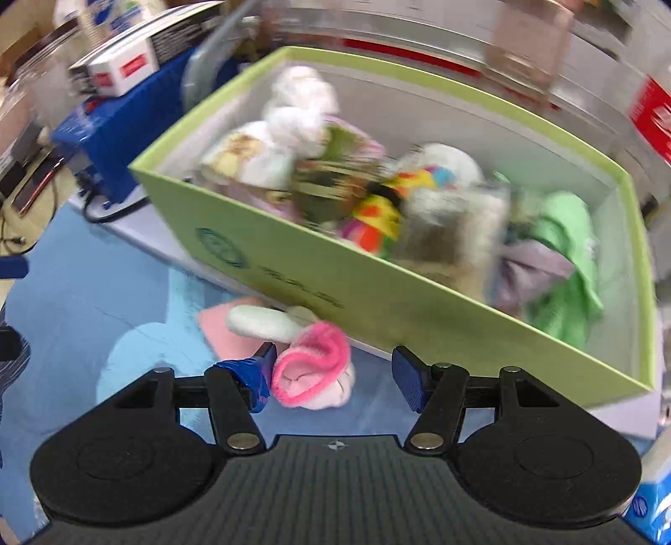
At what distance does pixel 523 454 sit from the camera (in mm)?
47

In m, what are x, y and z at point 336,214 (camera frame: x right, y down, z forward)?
(-0.001, -0.031, 0.155)

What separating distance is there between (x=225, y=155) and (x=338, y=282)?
0.309ft

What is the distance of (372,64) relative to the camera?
170 mm

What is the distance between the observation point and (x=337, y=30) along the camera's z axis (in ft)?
0.633

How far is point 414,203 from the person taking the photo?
0.153 metres

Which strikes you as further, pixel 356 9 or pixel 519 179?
pixel 356 9

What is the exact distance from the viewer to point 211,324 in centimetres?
17.7

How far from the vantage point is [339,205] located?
6.04 inches

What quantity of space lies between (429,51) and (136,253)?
11.74 inches

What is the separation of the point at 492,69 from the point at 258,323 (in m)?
0.226

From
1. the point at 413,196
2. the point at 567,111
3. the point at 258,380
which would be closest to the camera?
the point at 258,380

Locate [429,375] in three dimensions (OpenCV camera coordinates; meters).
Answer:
(0.029, 0.032, 0.093)

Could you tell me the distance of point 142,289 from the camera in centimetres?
20.9

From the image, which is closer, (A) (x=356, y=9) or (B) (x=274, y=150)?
(B) (x=274, y=150)

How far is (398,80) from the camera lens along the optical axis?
0.566 feet

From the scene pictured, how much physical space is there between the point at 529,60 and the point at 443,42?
0.280ft

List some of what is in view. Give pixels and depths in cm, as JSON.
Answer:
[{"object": "pink sponge", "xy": [222, 331], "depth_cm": 17.4}, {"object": "pink-and-white sock", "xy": [315, 373], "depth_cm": 14.5}, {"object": "green box", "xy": [319, 277], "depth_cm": 13.8}]
